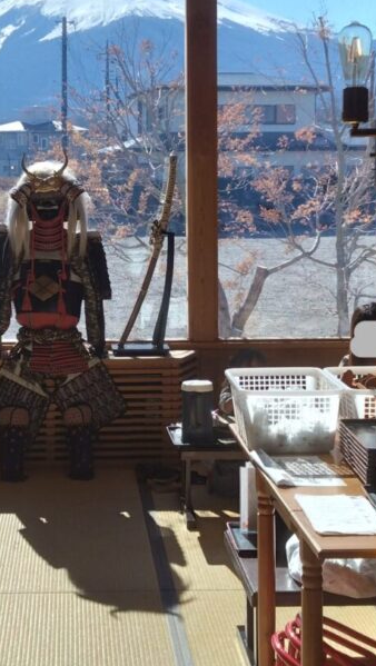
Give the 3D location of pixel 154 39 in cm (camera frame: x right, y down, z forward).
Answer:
(-18, -156, 589)

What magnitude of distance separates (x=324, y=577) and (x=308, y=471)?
295 mm

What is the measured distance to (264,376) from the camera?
3.76 metres

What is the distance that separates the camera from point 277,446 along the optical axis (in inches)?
122

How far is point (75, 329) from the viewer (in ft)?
17.4

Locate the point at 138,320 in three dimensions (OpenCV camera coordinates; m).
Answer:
(-0.26, -0.07, 5.95)

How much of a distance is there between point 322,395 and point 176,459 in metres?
2.52

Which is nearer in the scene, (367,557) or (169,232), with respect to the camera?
(367,557)

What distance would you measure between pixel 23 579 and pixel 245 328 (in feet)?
7.65

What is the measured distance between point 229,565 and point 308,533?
1.83 m

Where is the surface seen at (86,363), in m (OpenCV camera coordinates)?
(-0.48, 0.14, 5.30)

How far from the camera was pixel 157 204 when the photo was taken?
19.6 feet

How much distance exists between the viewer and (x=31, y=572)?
4.09 metres

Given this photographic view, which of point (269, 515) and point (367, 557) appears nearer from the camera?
point (367, 557)

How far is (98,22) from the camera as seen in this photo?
5894 millimetres

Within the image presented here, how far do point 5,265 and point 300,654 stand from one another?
10.1 ft

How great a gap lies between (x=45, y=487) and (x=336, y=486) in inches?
104

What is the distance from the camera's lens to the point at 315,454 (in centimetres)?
311

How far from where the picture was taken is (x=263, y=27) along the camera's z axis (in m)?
5.78

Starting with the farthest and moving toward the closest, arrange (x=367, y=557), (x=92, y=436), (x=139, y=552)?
1. (x=92, y=436)
2. (x=139, y=552)
3. (x=367, y=557)

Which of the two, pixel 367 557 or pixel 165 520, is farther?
pixel 165 520

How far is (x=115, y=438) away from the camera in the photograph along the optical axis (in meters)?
5.61

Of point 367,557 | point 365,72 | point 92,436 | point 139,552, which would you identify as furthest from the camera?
point 92,436
